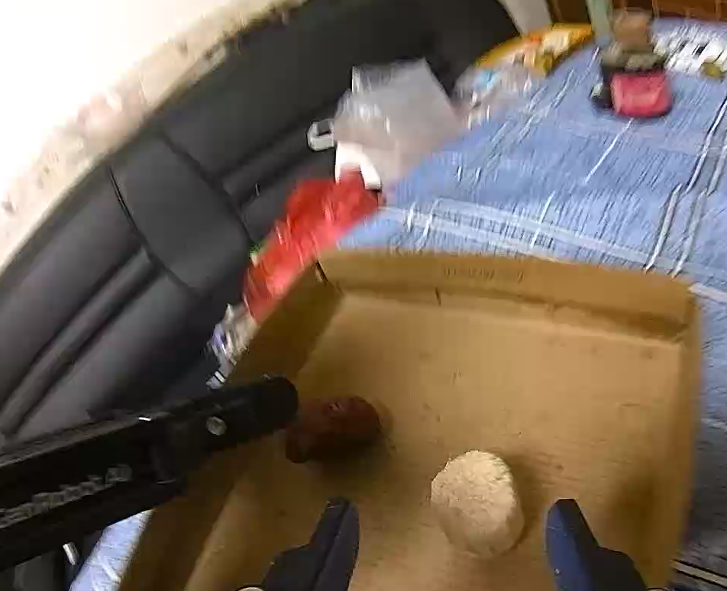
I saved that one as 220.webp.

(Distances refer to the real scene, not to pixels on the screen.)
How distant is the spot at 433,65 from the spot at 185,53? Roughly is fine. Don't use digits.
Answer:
Twenty-four inches.
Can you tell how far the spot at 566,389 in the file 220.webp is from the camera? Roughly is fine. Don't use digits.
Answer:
Seven inches.
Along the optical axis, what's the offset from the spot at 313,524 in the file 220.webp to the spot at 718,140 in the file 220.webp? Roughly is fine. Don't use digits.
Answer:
Three inches.
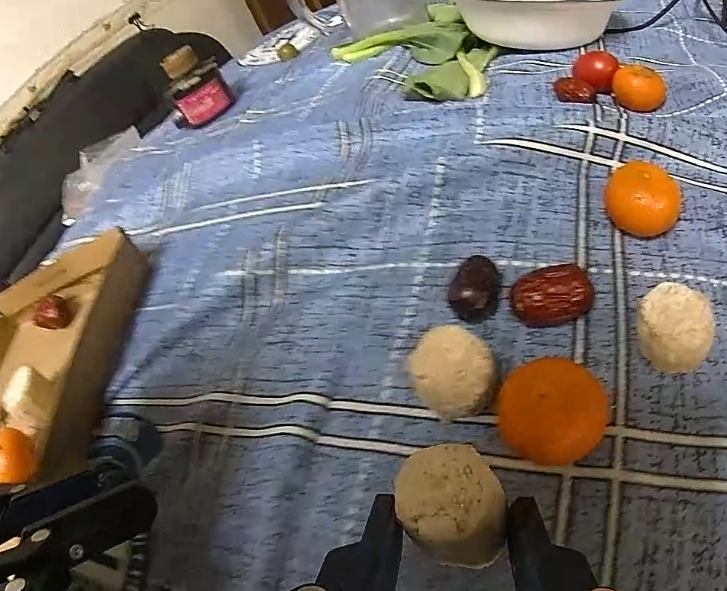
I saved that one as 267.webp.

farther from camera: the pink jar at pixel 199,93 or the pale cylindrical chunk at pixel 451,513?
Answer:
The pink jar.
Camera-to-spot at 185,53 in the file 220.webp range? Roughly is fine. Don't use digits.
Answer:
Forty inches.
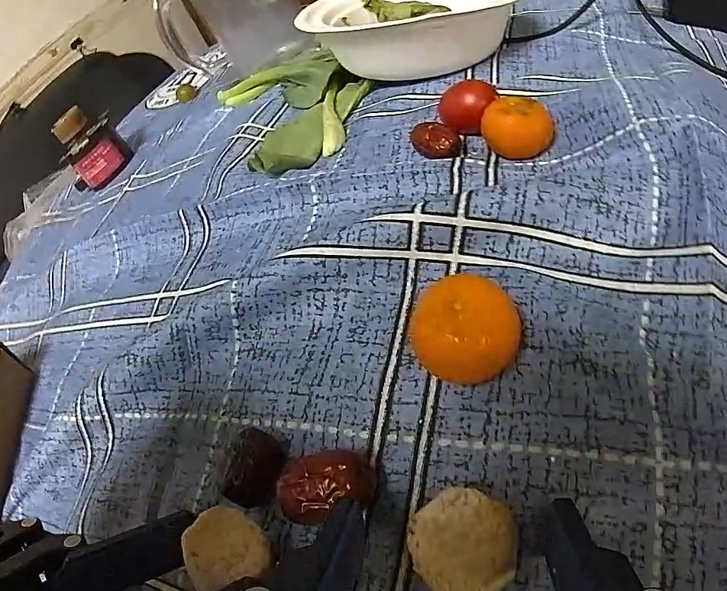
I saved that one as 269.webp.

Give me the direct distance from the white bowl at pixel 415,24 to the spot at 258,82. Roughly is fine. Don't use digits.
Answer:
Seven inches.
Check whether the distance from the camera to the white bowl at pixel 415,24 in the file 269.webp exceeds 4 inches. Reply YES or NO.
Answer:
YES.
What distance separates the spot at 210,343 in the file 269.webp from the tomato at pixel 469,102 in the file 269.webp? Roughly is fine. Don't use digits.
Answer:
Six inches.
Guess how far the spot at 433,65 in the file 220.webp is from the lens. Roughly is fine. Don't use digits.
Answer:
Forty-one inches.
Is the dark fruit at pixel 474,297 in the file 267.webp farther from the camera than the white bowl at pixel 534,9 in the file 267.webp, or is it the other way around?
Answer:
The white bowl.
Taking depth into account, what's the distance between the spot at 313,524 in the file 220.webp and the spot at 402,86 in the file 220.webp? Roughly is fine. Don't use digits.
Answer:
Twenty-seven inches.
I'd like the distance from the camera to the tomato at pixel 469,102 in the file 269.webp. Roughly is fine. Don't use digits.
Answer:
Eight inches.
